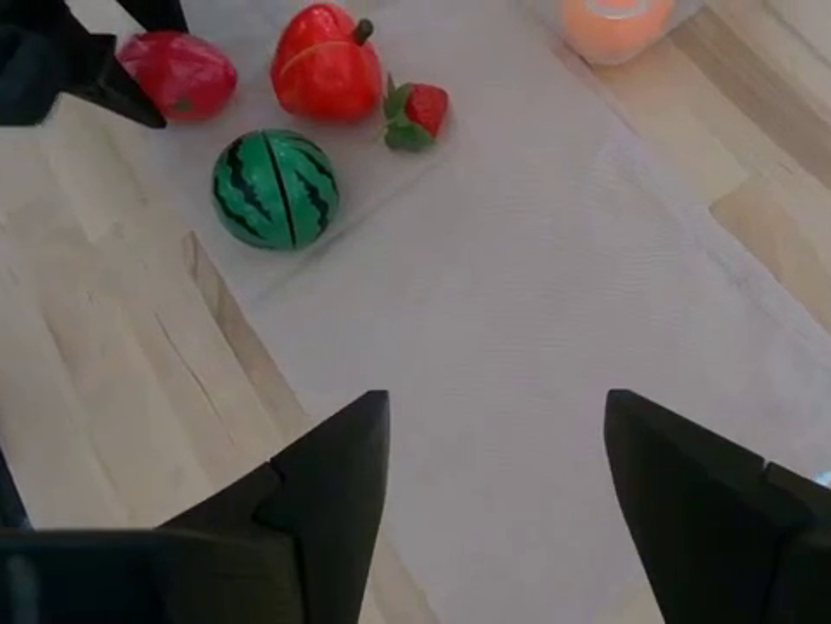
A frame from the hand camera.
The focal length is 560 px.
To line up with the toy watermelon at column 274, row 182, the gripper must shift left.
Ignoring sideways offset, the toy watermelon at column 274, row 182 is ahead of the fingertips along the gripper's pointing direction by 17.5 cm.
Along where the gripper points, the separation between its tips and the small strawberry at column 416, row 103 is 21.9 cm.
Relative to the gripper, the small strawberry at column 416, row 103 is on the left.
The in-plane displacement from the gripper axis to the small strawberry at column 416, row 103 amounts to 3.0 cm left and 5.7 cm up.
